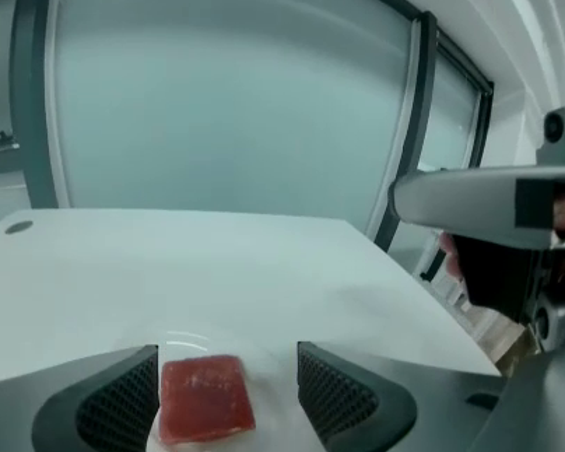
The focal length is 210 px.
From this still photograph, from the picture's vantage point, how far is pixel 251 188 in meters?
0.897

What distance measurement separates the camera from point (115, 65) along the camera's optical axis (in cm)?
49.5

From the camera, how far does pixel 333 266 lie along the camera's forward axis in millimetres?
378

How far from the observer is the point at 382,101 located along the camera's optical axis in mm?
971

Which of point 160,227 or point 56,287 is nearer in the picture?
point 56,287

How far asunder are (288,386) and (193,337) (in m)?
0.106

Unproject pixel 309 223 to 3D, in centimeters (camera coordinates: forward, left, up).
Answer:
(54.7, -7.0, 0.7)

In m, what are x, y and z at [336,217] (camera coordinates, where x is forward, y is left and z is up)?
(1.140, -0.285, 0.046)

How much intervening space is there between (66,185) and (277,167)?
34.63 inches

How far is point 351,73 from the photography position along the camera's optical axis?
0.856m

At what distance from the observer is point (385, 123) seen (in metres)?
1.031

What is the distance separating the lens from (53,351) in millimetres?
105

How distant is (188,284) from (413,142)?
49.64 inches

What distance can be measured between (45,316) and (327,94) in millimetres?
1088

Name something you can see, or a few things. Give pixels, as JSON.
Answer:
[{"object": "meat", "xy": [204, 396]}]

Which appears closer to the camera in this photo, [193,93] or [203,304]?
[203,304]

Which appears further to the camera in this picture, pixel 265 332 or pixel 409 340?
pixel 409 340

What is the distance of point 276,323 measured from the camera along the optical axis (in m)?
0.231
